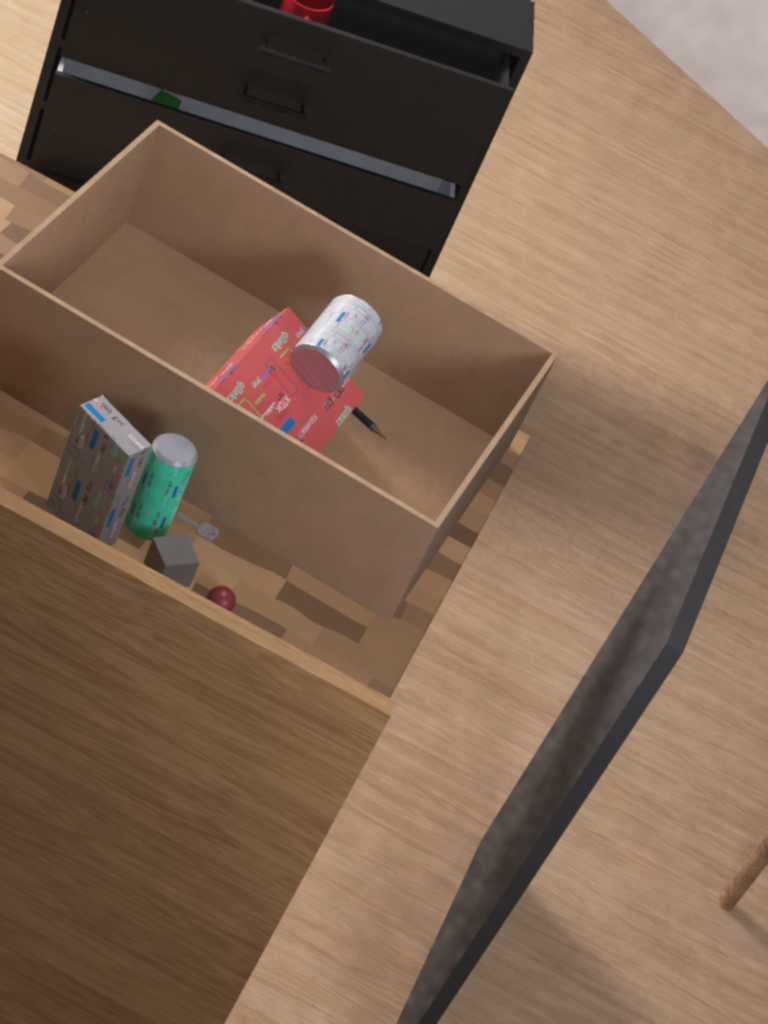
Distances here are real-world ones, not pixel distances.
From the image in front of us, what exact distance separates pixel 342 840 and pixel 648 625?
93.0 centimetres

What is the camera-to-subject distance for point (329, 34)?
3716mm

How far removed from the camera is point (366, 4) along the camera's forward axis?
3.793 meters

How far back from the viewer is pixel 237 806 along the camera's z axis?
7.588 ft

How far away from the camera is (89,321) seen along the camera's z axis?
103.56 inches

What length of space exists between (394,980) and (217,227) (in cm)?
112.6

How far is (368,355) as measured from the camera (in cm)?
300.1

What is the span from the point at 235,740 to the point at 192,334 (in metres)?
0.822

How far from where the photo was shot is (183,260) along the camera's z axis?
3027mm

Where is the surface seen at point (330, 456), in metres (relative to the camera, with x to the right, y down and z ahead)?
(-0.067, -0.070, 2.862)

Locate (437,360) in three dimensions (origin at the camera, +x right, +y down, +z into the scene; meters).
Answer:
(0.070, -0.197, 2.959)

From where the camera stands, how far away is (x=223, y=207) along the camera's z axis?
296.2 centimetres

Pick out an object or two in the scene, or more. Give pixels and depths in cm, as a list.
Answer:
- can (336,343): 275.5 cm
- box (98,471): 255.5 cm

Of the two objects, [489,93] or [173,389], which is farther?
[489,93]

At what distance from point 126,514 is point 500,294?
1964mm

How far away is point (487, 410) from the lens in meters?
2.971

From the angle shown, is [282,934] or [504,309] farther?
[504,309]

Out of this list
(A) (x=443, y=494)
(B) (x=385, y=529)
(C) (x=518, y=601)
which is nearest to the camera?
(B) (x=385, y=529)
